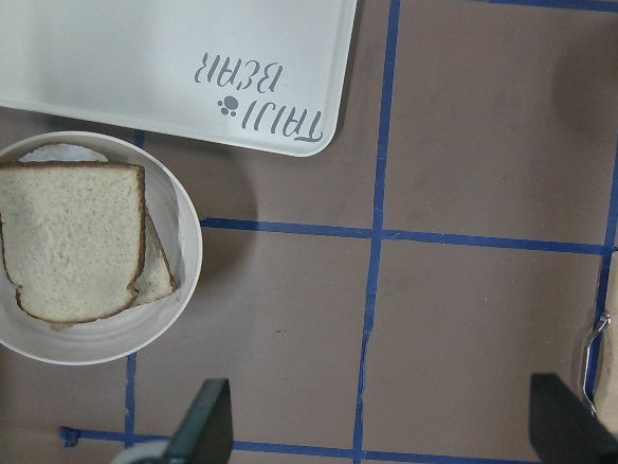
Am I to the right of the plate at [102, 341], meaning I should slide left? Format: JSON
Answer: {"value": true}
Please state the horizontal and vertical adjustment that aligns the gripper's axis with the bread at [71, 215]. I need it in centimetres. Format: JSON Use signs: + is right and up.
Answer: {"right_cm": -24.3, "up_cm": 2.4}
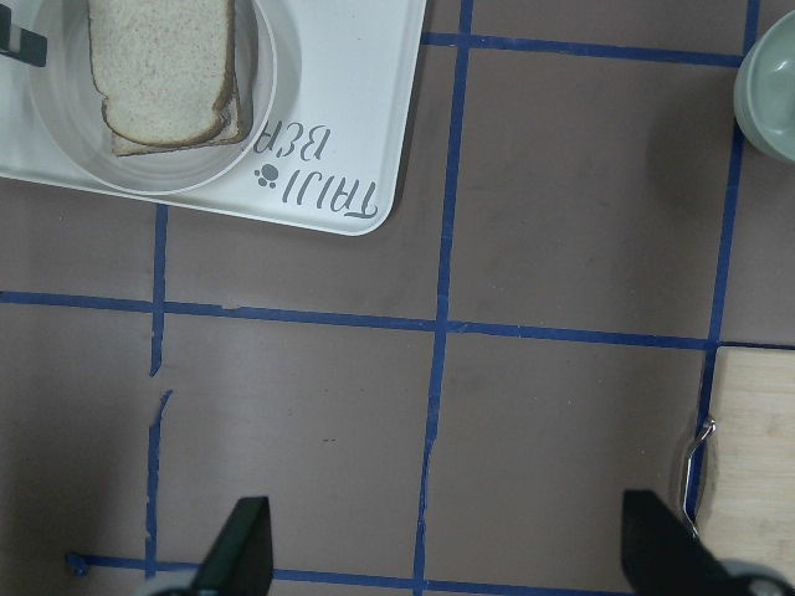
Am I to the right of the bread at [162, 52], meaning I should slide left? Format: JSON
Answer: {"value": true}
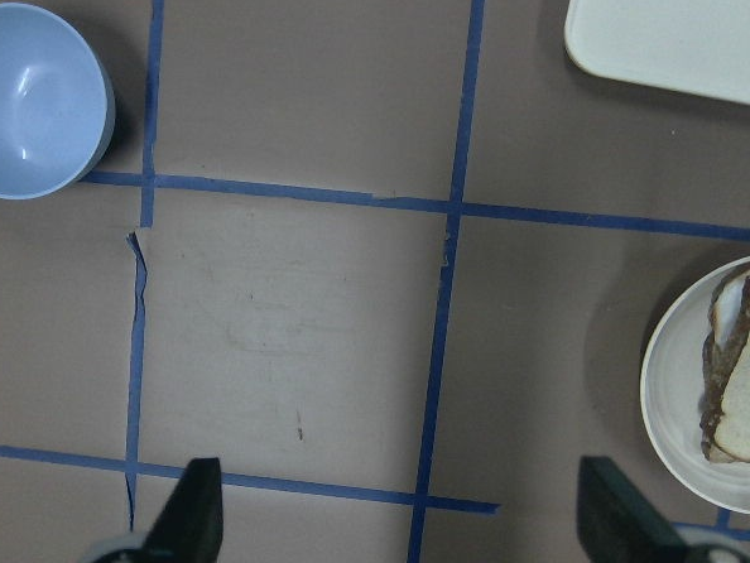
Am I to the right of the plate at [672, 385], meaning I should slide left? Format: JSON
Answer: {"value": false}
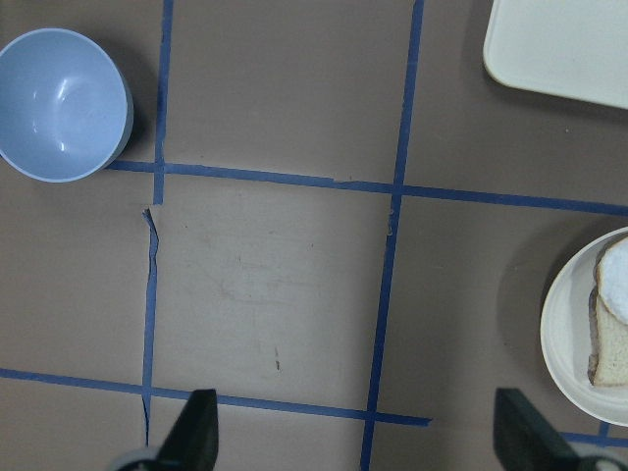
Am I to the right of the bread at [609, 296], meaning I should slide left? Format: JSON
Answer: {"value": false}
